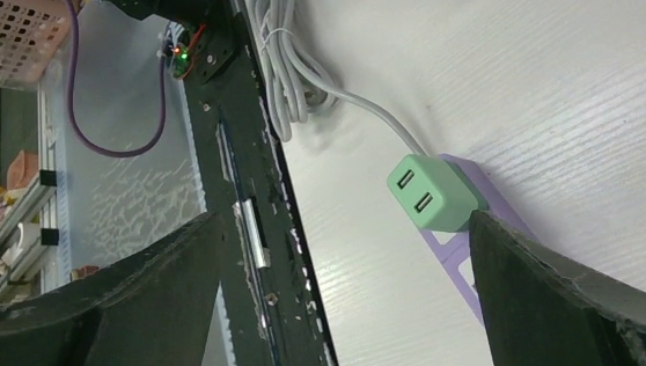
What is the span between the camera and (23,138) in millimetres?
3963

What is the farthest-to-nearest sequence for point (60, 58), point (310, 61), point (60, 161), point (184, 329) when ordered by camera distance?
point (60, 58) → point (60, 161) → point (310, 61) → point (184, 329)

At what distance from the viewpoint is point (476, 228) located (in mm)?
138

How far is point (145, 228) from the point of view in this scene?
2.061 feet

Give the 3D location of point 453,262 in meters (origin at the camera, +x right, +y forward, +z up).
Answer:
(0.080, 0.302, -0.048)

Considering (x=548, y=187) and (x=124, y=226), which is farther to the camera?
(x=124, y=226)

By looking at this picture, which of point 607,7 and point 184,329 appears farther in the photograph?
point 607,7

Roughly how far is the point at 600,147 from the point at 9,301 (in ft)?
3.32

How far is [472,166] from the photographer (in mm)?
322

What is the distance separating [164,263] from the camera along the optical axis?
0.344 feet

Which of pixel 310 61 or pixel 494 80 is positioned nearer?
pixel 494 80

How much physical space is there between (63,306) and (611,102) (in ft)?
0.96

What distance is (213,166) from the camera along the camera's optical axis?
0.54m

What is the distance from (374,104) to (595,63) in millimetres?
148

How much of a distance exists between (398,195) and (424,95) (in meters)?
0.12

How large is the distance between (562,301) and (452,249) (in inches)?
8.88

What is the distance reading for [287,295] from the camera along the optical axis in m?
0.44

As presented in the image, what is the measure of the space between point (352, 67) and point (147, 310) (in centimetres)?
35.4

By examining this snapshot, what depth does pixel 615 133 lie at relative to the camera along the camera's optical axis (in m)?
0.27

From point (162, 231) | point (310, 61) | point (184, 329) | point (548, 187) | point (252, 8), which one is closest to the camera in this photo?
point (184, 329)

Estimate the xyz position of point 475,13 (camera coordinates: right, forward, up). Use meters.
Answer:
(0.109, 0.345, 0.121)

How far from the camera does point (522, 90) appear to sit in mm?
314

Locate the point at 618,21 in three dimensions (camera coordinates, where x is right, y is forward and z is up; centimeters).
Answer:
(17.3, 27.8, 9.4)
